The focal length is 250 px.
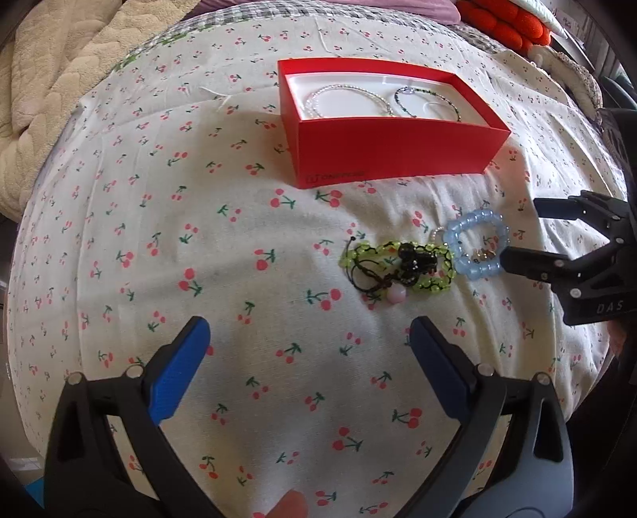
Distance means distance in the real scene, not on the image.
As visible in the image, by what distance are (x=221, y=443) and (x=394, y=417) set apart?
0.097 metres

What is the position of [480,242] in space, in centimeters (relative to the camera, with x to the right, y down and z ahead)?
(13.2, -0.7, 15.4)

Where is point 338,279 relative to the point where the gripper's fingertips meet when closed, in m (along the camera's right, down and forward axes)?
(0.017, -0.019, 0.007)

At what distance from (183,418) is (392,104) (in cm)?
25.6

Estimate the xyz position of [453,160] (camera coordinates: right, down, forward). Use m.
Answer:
(0.114, -0.071, 0.159)

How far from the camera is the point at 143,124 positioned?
190 millimetres

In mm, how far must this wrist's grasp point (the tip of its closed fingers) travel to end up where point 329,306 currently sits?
13

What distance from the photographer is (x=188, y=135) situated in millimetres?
177

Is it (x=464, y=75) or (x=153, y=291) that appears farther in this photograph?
(x=464, y=75)

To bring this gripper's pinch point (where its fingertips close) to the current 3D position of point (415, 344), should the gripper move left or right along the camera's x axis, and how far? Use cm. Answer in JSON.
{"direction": "right", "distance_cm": 4.8}

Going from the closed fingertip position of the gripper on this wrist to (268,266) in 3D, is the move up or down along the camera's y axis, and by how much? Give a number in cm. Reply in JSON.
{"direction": "up", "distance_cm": 2.6}

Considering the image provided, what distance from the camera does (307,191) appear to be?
0.160 meters

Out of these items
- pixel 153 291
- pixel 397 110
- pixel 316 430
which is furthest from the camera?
pixel 397 110

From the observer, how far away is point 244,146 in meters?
0.167

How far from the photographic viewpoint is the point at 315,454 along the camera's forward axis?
9.6cm

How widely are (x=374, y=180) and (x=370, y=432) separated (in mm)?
162

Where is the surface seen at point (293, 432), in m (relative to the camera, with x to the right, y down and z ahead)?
(-0.008, 0.093, 0.101)

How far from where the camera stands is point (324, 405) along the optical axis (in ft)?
0.354

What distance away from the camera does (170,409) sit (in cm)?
6.1

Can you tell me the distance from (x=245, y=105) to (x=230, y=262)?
14.9 centimetres

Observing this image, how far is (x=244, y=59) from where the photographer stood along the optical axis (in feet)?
0.695

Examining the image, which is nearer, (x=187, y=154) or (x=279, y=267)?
(x=279, y=267)

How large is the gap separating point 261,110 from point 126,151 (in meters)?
0.141

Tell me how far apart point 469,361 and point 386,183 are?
131mm

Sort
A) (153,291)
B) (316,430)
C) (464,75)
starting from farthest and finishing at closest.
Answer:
1. (464,75)
2. (153,291)
3. (316,430)

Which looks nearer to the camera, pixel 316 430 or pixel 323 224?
pixel 316 430

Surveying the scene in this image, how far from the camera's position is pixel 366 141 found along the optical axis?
13.2cm
